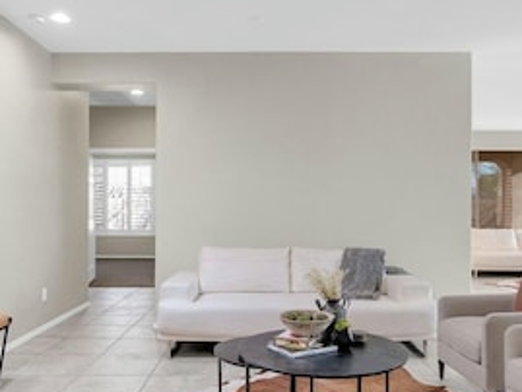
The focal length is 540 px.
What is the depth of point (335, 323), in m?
3.096
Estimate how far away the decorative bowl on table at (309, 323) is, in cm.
294.5
